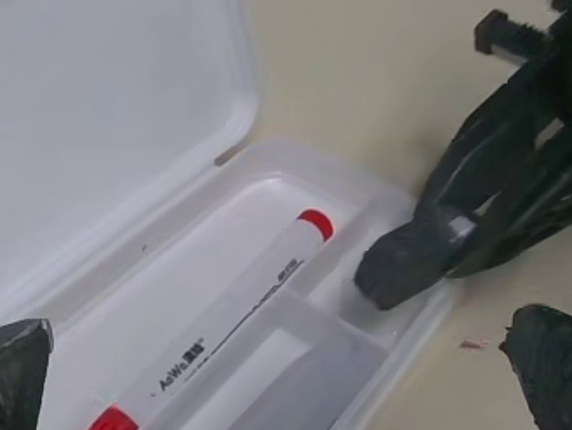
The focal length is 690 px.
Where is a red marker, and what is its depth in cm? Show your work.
Location: (166, 378)
Endpoints: (161, 353), (191, 382)
Apparent span = √((191 - 161)² + (382 - 353)²) = 42 px
Physical span ≈ 1.3 cm
Distance = focal length × physical span / apparent span = 690 × 1.3 / 42 = 21.4 cm
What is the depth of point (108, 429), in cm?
17.9
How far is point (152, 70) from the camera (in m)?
0.226
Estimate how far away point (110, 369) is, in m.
0.200
